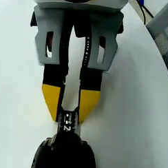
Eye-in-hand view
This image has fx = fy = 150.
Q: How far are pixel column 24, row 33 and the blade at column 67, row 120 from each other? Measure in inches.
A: 8.8 in or so.
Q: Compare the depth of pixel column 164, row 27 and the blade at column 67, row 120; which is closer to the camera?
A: That's the blade at column 67, row 120.
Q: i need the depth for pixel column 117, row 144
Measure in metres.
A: 0.174 m.
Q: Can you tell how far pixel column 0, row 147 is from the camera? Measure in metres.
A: It's 0.148 m away.
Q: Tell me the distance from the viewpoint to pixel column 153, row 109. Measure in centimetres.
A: Close to 21.4 cm.
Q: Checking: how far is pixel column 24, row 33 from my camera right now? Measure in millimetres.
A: That's 287 mm.
